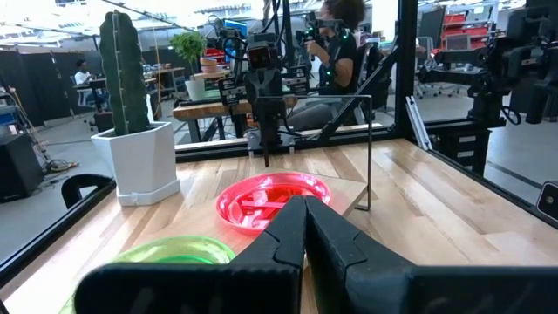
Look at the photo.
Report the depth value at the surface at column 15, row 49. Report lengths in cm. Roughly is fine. Roughly 482 centimeters.
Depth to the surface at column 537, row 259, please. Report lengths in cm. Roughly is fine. That's 32 centimeters.
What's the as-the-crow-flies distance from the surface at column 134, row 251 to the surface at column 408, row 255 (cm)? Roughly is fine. That's roughly 32 centimeters.
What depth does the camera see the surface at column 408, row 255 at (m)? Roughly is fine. Its depth is about 0.35 meters.
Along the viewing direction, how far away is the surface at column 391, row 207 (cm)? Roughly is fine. The camera is 46 centimeters from the surface at column 391, row 207.
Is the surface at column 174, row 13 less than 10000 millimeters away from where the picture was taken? Yes
